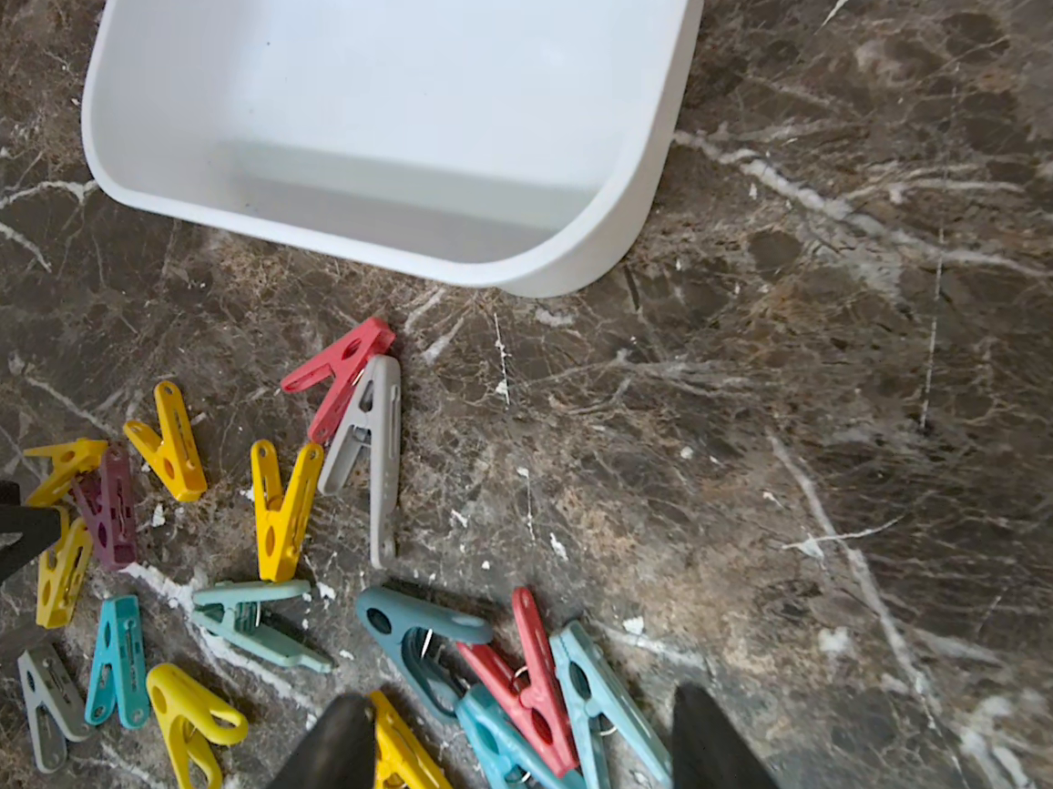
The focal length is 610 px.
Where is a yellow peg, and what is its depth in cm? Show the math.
Location: (196, 718)
Edge pixels: (165, 739), (241, 714)
Span in the image = √((241 - 165)² + (739 - 714)²) = 80 px
True span ≈ 3.5 cm
Distance from the camera = focal length · true span / span in the image = 610 · 3.5 / 80 = 26.7 cm
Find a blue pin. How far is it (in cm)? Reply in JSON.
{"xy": [117, 665], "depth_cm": 28.7}
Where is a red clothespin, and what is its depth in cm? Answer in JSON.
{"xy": [342, 362], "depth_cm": 25.6}
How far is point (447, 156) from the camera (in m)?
0.258
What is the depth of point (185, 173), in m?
0.286
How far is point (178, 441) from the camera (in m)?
0.290
